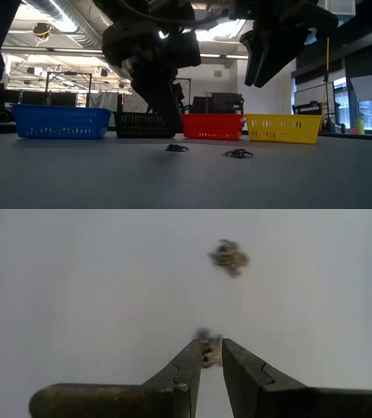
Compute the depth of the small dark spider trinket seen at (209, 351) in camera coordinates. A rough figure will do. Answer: 5 inches.
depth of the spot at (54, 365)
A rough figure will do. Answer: Roughly 4 inches from the viewpoint.
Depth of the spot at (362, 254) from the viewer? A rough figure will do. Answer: 8 inches.
